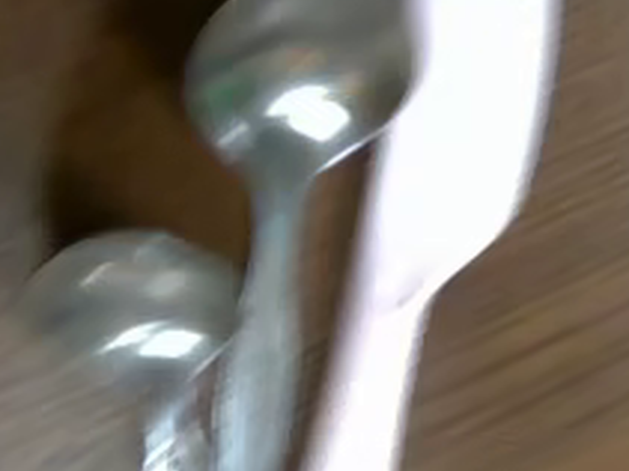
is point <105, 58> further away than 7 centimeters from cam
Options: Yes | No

Yes

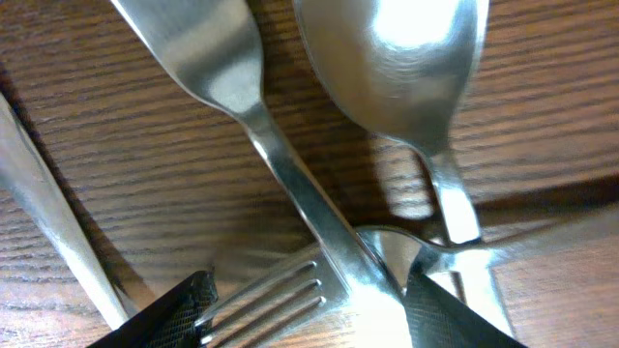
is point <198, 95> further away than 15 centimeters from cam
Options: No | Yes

No

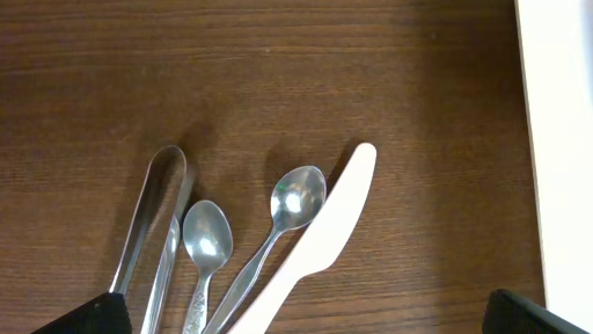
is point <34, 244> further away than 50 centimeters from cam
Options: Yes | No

No

